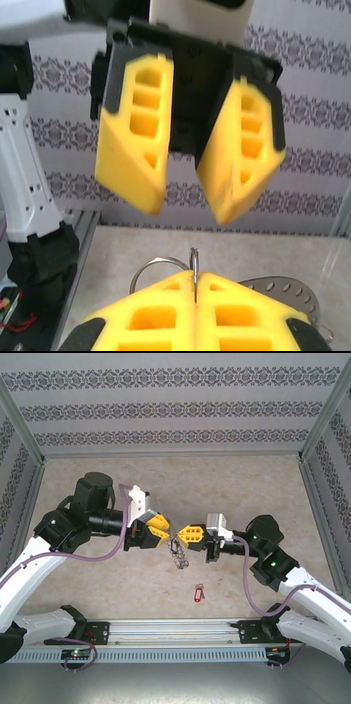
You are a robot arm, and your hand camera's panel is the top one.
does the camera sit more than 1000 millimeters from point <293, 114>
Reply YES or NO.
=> NO
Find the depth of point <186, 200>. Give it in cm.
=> From the lens, point <186, 200> is about 79.9 centimeters away.
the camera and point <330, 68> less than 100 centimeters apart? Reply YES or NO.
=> YES
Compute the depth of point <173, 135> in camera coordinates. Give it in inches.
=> Point <173, 135> lies at roughly 6.7 inches from the camera.
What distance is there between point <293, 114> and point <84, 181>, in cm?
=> Point <293, 114> and point <84, 181> are 56.7 centimeters apart.
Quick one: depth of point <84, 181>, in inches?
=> Point <84, 181> lies at roughly 29.6 inches from the camera.
